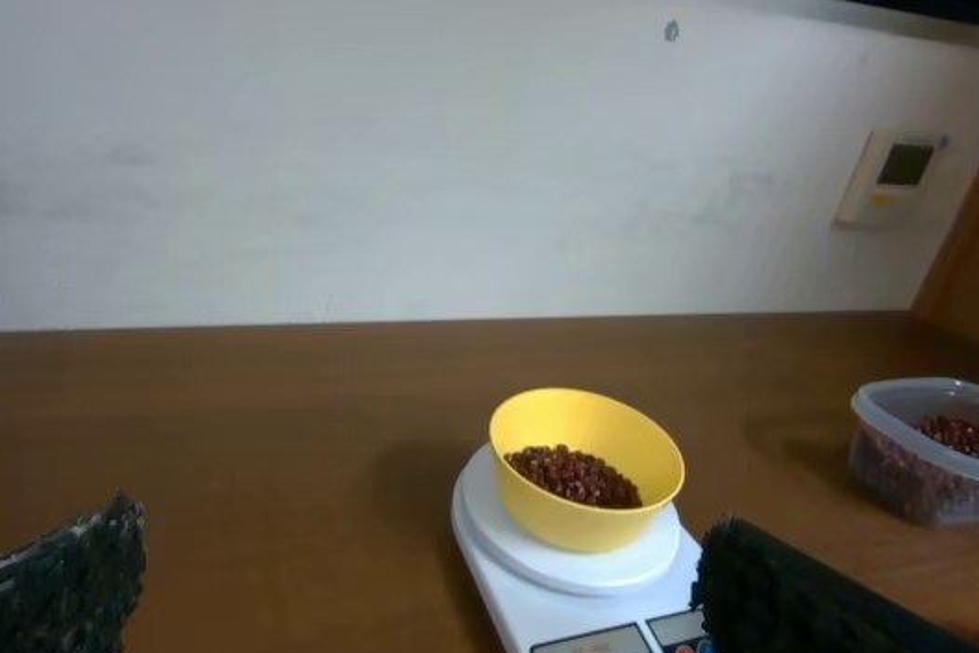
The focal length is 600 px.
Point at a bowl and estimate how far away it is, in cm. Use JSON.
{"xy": [572, 417], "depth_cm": 42.4}
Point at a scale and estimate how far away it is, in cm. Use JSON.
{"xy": [585, 607], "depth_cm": 33.4}
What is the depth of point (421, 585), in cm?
36.4
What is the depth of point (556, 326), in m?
0.727
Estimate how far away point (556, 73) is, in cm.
61.2
